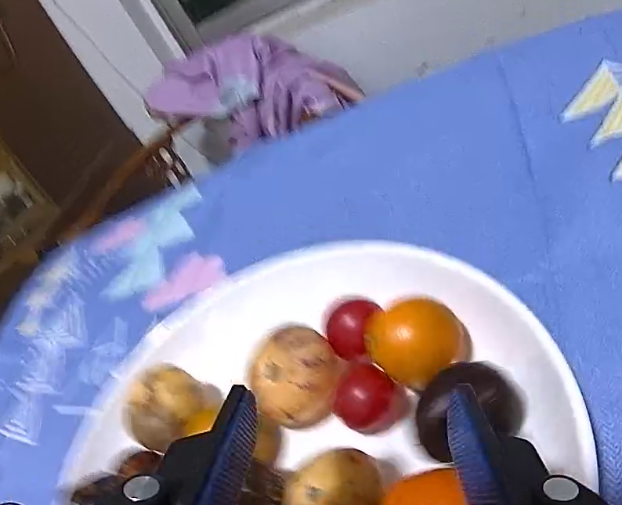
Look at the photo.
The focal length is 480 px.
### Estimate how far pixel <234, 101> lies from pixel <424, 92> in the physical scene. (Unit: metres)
0.662 meters.

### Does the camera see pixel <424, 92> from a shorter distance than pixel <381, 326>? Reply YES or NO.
NO.

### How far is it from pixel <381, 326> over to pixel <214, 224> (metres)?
0.254 meters.

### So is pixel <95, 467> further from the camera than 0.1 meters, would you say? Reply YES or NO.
YES.

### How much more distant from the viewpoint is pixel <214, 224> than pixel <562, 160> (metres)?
0.150 meters.

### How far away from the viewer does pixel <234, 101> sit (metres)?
0.972 meters.

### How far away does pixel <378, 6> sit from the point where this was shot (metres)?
1.085 meters.

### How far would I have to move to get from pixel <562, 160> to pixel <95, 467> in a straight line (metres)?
0.329 meters.

